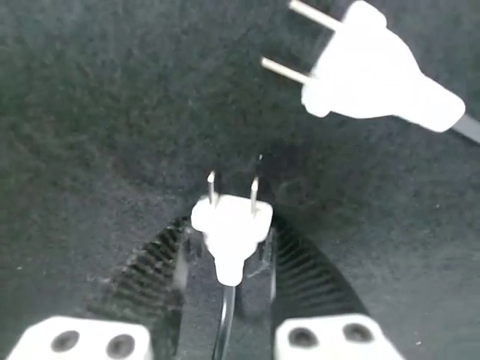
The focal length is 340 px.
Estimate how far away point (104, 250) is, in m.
0.116
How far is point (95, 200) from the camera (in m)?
0.101
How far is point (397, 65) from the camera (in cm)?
7.3
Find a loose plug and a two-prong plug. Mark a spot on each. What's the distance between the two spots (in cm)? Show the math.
Loose plug: at (375, 71), depth ≈ 7.3 cm
Two-prong plug: at (229, 217), depth ≈ 9.8 cm
Offset across the image ≈ 4.8 cm
Depth offset = 9.8 - 7.3 = 2.5 cm
Distance = √(offset across the image² + depth offset²) = √(4.8² + 2.5²) = 5.4 cm
